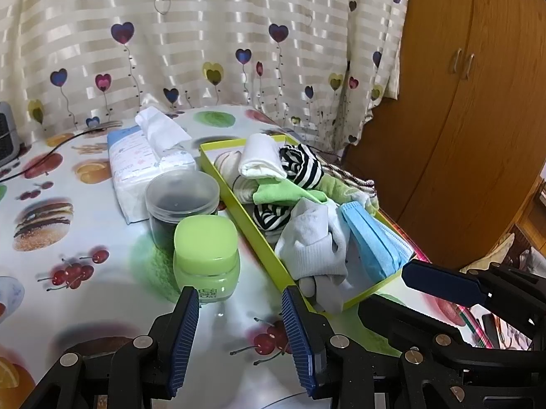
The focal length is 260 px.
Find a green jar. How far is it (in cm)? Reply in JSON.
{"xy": [206, 256], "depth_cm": 17.5}
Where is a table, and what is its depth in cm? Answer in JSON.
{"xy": [32, 310], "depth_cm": 17.6}
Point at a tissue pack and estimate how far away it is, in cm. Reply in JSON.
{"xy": [140, 161], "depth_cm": 24.2}
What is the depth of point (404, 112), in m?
0.761
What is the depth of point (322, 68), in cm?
74.3
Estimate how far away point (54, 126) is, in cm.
49.7
